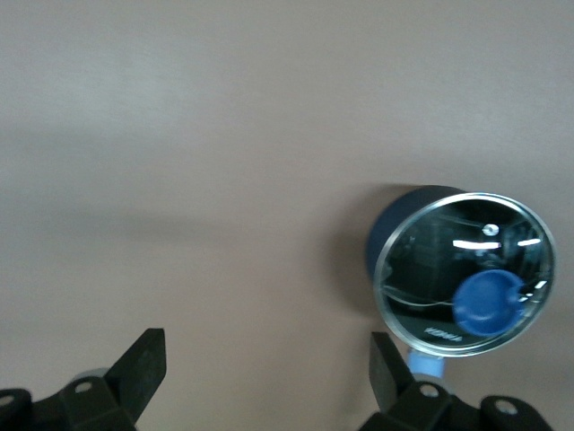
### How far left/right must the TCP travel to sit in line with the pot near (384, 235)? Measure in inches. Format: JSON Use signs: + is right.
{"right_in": 4.1}

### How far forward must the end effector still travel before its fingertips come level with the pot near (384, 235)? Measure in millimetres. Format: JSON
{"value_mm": 184}

